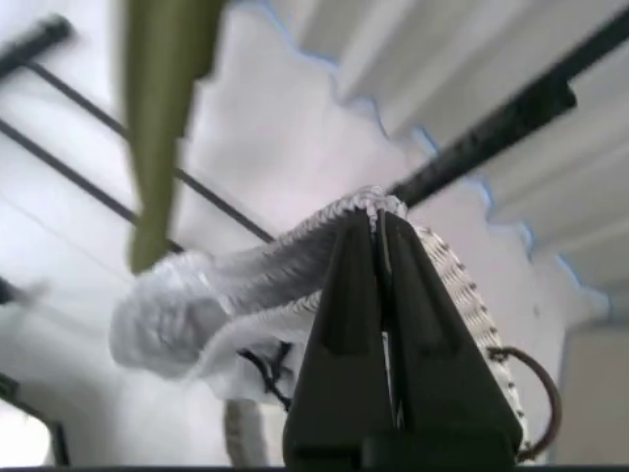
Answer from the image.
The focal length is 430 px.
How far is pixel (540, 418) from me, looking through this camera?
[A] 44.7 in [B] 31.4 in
[A] 44.7 in
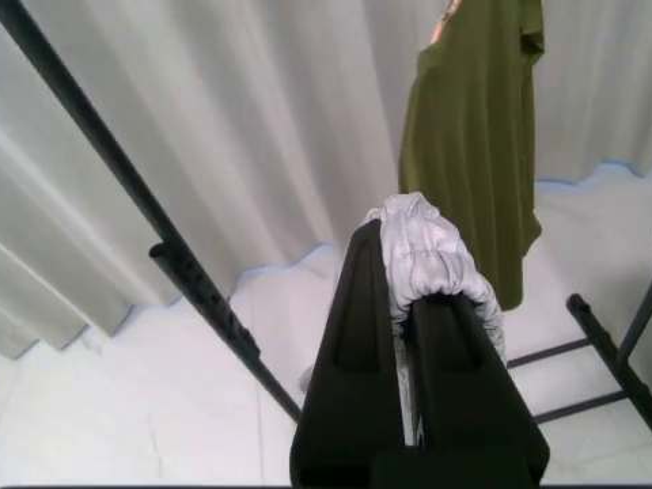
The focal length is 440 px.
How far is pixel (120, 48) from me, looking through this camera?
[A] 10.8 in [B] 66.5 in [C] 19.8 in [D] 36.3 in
[D] 36.3 in
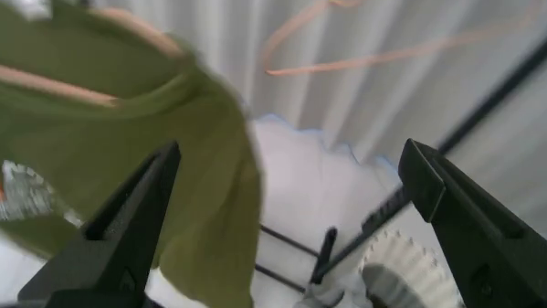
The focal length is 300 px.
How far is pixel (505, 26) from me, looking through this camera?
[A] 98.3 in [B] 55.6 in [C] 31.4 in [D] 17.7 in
[C] 31.4 in
